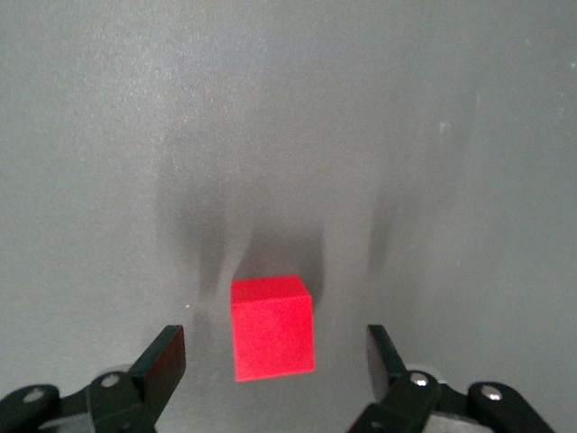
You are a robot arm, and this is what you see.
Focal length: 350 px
Tell me the distance between the spot at pixel (55,205) and the spot at pixel (489,375).
[A] 12 cm
[B] 25 cm
[C] 102 cm
[D] 50 cm
Answer: B
Please compare the spot at pixel (71,77) and the spot at pixel (499,260) and say which is nearer to the camera.
[A] the spot at pixel (71,77)
[B] the spot at pixel (499,260)
Answer: A
What's the depth to the spot at pixel (240,89)?
[A] 16 cm
[B] 35 cm
[C] 73 cm
[D] 8 cm
Answer: A
The spot at pixel (181,332) or the spot at pixel (54,419): which one is nearer the camera?
[A] the spot at pixel (54,419)
[B] the spot at pixel (181,332)
Answer: A
Please tell me whether the spot at pixel (55,205) or the spot at pixel (489,375) is farther from the camera.
[A] the spot at pixel (55,205)
[B] the spot at pixel (489,375)
Answer: B
